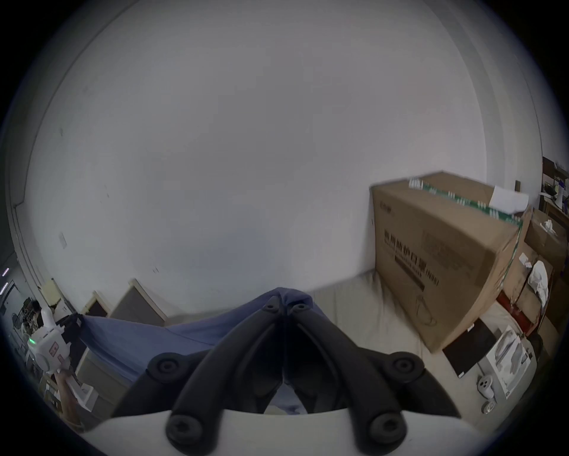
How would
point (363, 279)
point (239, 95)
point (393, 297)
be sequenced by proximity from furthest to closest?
point (363, 279), point (393, 297), point (239, 95)

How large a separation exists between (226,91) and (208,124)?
151 mm

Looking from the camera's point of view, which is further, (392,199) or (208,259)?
(208,259)

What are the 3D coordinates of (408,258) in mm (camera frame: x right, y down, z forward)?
(460, 112, 511)

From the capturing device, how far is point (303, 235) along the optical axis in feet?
2.478

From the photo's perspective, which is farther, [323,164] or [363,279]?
[363,279]

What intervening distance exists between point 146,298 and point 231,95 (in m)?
1.308

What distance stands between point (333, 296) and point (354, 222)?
386 mm

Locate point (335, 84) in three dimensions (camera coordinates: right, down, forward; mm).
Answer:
(207, -575, 494)

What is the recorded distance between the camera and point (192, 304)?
0.897 metres

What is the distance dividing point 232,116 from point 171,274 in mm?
864

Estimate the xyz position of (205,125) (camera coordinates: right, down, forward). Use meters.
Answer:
(-0.308, -0.404, 0.534)

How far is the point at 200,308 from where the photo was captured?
3.002ft

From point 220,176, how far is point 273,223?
299mm

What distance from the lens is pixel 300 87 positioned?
49.9cm

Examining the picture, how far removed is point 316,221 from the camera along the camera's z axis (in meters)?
0.732

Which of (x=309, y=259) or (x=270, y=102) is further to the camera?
(x=309, y=259)

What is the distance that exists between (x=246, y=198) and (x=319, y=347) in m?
0.654

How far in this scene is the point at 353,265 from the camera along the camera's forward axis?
0.849 m

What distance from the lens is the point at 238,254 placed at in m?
0.770

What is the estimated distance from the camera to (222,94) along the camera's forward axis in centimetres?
49.0

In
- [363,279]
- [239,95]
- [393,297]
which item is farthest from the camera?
[363,279]

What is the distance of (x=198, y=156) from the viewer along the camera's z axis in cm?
58.0
